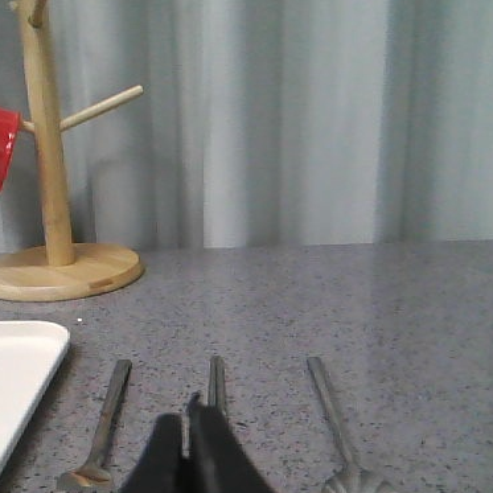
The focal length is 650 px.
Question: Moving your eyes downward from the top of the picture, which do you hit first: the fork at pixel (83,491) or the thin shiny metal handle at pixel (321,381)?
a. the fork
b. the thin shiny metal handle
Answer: b. the thin shiny metal handle

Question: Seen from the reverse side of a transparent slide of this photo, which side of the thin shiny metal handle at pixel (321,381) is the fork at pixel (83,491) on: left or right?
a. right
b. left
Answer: a. right

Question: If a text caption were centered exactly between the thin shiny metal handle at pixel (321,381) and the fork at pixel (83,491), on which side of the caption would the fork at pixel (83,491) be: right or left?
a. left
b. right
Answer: a. left

